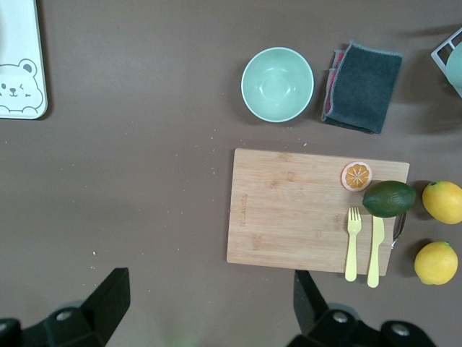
Operator: tell me up or down in the wrist image to point at the blue bowl seen at [278, 81]
Robot: Up
Operator: Give the horizontal offset in the image from the fingertips to the cutting board seen at [291, 202]. Measure in centimetres.
Robot: 12.8 centimetres right
Operator: How far forward is the cutting board seen at [291, 202], measured from the fingertips along where the gripper points (centimetres)?
Robot: Approx. 37.8 centimetres
